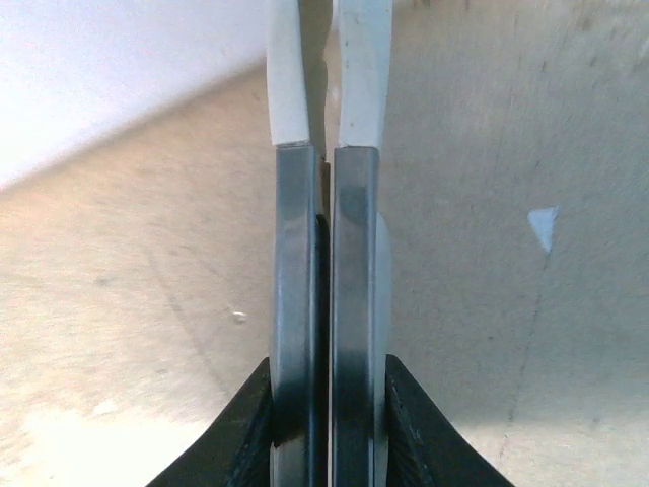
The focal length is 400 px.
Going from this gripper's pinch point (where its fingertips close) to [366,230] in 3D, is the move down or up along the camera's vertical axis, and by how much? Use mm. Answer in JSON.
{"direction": "up", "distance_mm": 35}

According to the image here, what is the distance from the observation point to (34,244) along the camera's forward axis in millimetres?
122

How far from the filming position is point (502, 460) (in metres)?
0.12

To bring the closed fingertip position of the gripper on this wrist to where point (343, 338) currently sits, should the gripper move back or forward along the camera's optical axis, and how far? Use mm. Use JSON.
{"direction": "back", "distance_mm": 20}

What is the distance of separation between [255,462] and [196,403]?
2.39 inches

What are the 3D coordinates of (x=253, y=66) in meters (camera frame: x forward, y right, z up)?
(0.122, -0.022, 0.054)

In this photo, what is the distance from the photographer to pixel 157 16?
4.81 inches

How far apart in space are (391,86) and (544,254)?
0.230ft

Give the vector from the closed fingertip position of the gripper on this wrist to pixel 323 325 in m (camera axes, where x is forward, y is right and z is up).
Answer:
(-0.015, -0.002, 0.016)

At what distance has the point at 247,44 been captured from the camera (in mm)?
122

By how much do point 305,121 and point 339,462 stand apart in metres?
0.07

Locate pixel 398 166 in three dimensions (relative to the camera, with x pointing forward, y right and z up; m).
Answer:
(0.123, 0.023, 0.023)

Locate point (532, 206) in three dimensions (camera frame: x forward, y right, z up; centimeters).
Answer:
(12.2, 6.4, 1.1)

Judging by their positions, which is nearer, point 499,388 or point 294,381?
point 294,381

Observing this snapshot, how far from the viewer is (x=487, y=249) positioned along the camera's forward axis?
4.79 inches

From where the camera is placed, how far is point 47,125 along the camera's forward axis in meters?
0.12

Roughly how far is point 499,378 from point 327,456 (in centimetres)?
6.7

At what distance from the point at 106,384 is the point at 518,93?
156 millimetres

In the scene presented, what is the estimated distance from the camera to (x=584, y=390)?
0.12 m

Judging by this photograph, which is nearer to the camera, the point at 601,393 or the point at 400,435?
the point at 400,435

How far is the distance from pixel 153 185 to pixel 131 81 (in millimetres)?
32

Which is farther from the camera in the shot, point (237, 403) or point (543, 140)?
point (543, 140)

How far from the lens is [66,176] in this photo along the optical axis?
12.1 cm

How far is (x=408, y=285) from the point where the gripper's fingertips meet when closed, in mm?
40

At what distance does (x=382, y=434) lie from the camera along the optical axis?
77 millimetres
